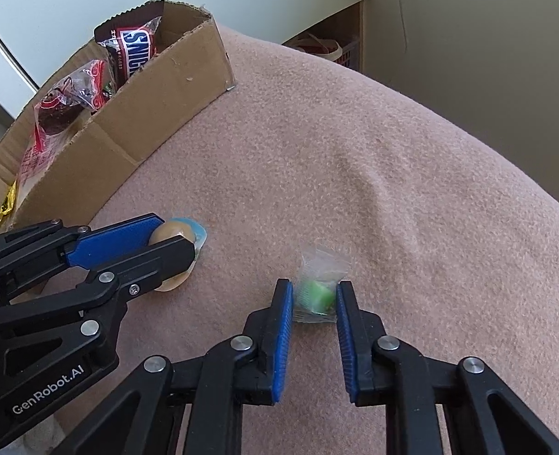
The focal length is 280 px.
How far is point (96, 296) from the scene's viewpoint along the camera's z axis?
0.280 ft

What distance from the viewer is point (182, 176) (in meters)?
0.17

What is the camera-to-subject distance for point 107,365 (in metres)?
0.08

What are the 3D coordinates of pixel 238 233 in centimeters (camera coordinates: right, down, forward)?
(-2.2, 0.3, 14.9)

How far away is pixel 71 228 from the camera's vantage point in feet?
0.41

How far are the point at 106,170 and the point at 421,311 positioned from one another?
0.673ft

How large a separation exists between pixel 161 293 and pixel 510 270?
19.0cm

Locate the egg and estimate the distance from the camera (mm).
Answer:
(174,228), 140 mm

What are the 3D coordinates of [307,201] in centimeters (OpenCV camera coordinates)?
(1.5, -1.4, 14.8)

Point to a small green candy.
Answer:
[316,297]

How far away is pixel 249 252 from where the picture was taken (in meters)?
0.14

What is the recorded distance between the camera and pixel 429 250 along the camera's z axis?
124 millimetres

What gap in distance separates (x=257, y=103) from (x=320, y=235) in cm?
10.8

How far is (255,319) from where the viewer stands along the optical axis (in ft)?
0.32

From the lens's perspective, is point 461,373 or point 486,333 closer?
point 461,373

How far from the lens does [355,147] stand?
153 millimetres

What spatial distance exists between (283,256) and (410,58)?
577mm

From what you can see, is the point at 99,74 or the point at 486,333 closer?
the point at 486,333

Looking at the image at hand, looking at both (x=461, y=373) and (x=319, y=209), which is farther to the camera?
(x=319, y=209)
